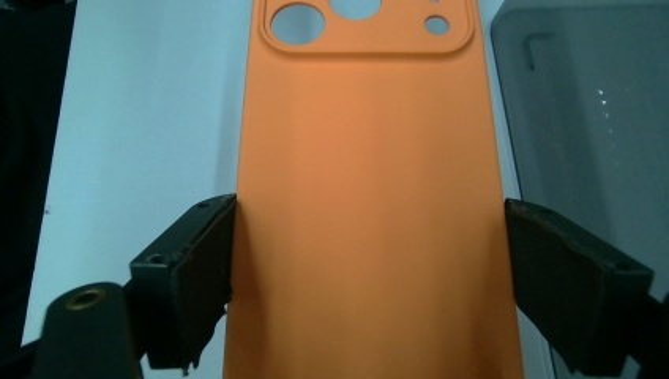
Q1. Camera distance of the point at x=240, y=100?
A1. Somewhere near 17.9 centimetres.

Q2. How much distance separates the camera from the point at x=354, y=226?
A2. I'd estimate 8.1 centimetres.

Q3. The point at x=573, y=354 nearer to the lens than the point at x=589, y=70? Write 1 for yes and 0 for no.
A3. 1

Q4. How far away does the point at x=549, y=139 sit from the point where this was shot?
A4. Depth: 17.5 centimetres.

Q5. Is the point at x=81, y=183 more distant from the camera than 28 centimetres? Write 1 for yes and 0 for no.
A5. 0

